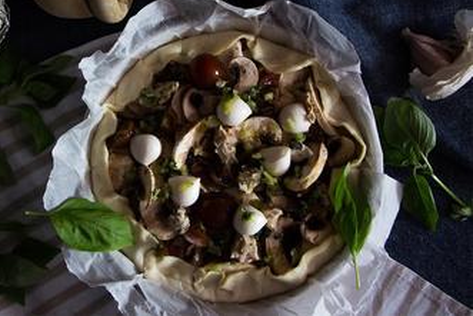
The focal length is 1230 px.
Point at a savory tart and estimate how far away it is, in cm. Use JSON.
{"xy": [225, 163], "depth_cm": 94.8}
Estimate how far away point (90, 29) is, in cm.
101.0
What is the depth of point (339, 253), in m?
0.94
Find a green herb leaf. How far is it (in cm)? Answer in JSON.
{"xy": [350, 215], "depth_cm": 90.8}
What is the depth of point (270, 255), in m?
0.95
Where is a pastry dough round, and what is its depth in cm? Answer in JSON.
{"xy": [145, 240], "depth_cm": 93.9}
